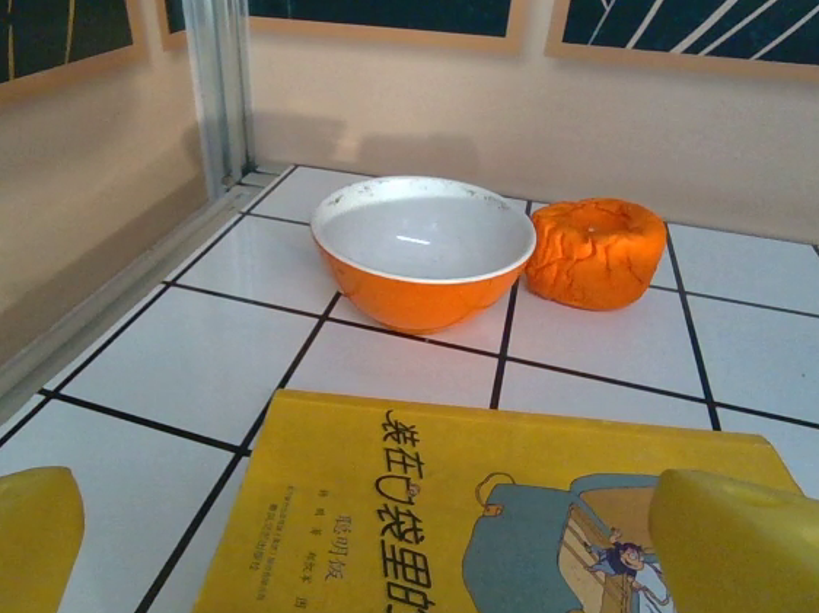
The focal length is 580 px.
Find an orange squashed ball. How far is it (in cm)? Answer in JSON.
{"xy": [596, 249], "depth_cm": 30.7}
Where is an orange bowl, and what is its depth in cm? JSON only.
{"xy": [423, 246], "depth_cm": 33.9}
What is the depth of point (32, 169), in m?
0.347
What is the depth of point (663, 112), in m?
0.425
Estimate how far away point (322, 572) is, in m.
0.186
